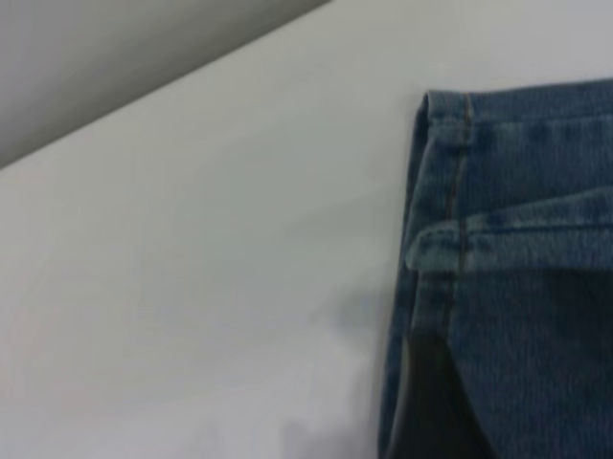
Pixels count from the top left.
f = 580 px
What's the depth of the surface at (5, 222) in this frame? around 29.9 centimeters
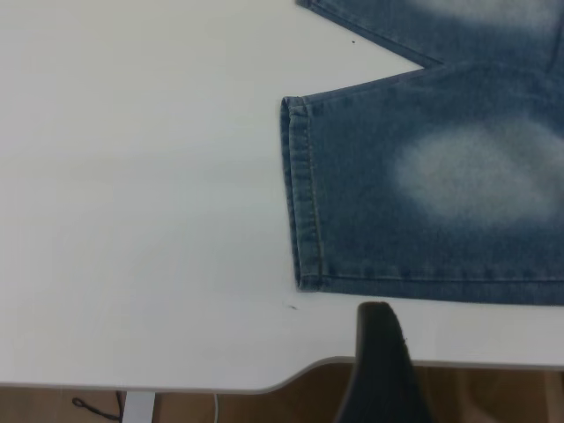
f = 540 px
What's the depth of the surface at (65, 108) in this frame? around 49.5 centimeters
